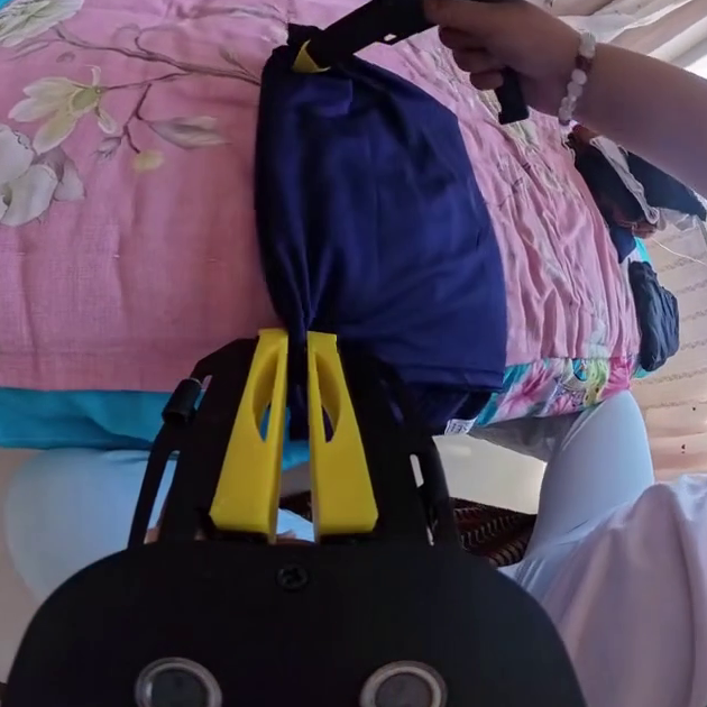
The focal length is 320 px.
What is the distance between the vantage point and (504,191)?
1.150ft

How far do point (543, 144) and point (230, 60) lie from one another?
0.621 m

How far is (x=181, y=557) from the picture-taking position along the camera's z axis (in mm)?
46

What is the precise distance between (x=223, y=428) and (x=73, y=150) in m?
0.201

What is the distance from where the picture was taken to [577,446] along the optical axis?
17.56 inches

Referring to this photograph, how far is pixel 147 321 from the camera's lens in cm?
14.9

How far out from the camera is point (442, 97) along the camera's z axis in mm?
349

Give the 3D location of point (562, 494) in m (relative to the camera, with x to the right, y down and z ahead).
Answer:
(0.311, 0.207, 0.389)

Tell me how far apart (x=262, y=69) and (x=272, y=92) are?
0.046 meters

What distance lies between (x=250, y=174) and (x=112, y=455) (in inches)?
8.54

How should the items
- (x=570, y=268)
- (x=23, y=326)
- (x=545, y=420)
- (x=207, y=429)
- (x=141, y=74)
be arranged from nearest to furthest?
(x=207, y=429)
(x=23, y=326)
(x=141, y=74)
(x=570, y=268)
(x=545, y=420)

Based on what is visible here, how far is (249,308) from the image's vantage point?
0.177 metres

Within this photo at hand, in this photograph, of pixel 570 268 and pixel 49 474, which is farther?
pixel 570 268

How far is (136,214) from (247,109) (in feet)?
0.404

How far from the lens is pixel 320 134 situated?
0.194 m

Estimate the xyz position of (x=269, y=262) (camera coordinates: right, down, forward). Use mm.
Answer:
(-47, -52, 169)

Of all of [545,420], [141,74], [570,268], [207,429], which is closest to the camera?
[207,429]

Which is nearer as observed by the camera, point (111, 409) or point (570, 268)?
point (111, 409)

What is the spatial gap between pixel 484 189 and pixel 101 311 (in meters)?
0.388

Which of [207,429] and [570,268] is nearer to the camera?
[207,429]

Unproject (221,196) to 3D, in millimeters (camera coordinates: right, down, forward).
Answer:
(-81, -98, 170)

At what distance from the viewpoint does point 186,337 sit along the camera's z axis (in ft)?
0.525

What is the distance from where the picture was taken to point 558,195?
44.8 centimetres
